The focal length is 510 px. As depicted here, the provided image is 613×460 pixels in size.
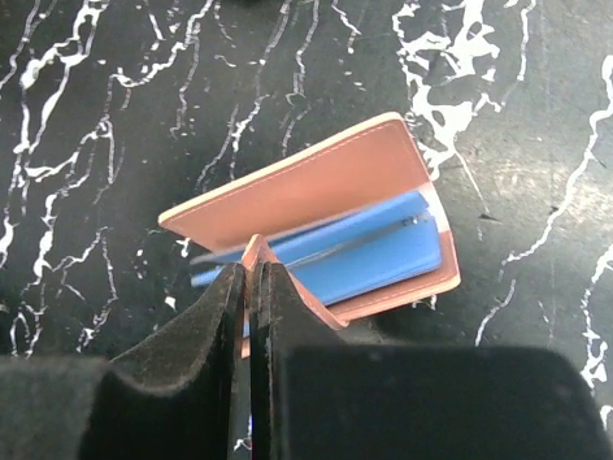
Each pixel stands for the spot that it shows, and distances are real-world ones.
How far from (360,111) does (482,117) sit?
0.057 meters

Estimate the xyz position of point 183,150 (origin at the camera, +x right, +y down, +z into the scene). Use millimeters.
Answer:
(-69, -45, 283)

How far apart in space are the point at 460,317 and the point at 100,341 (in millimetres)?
203

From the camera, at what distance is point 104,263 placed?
0.298 meters

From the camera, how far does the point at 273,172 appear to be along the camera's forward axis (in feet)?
0.630

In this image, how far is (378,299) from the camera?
19.0cm

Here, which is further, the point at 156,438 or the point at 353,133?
the point at 353,133

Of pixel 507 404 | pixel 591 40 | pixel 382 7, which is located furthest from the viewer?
pixel 382 7

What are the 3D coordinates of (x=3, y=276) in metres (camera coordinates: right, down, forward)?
(-0.198, 0.030, 0.322)

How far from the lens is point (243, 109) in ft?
0.892

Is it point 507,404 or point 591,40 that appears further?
point 591,40

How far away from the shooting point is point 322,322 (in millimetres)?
97

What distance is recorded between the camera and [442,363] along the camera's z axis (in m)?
0.035

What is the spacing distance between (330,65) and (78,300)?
0.661 feet

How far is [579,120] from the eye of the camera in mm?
224

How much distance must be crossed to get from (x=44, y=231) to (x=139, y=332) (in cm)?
9.2

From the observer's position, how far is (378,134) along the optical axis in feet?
0.604

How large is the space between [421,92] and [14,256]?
0.876 feet

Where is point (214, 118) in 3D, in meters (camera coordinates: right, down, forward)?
(-0.050, -0.061, 0.277)

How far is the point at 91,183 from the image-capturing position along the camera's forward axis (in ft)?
0.988

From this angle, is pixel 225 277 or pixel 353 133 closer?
pixel 225 277

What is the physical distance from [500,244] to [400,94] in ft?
0.276

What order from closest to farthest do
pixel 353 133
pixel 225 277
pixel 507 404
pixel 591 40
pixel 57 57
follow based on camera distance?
pixel 507 404 < pixel 225 277 < pixel 353 133 < pixel 591 40 < pixel 57 57
